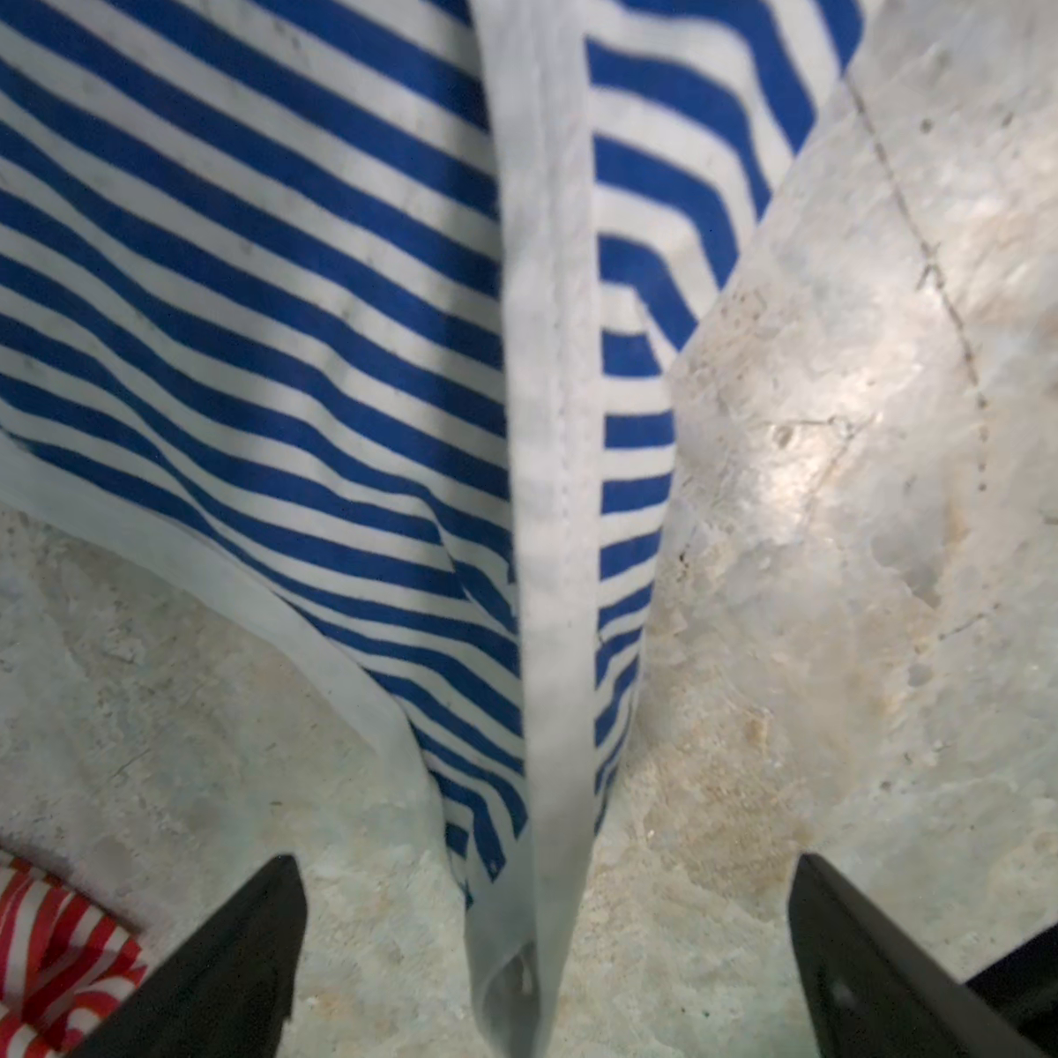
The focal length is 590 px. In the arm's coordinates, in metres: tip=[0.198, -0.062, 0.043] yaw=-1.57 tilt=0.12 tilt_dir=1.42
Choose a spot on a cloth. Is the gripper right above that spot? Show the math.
Cloth: at (156, 262)
Spot straight below the gripper: (564, 706)
Gap right in the picture ≈ -0.069 m
Gap up in the picture ≈ 0.083 m
Picture right, in the arm's axes = (cos(yaw), sin(yaw)) = (cos(-1.57), sin(-1.57)) = (0.001, -1.000)
Picture up, in the arm's axes = (-sin(yaw), cos(yaw)) = (1.000, 0.001)
Move = gap right · picture right + gap up · picture up = -0.069 · (0.001, -1.000) + 0.083 · (1.000, 0.001) = (0.083, 0.069) m
New position = tip + move = (0.198, -0.062) + (0.083, 0.069) = (0.281, 0.007) m
Length of the move = √(0.083² + 0.069²) = 0.108 m
Lined up (within 0.02 m)? 0.108 ≥ 0.02, so no
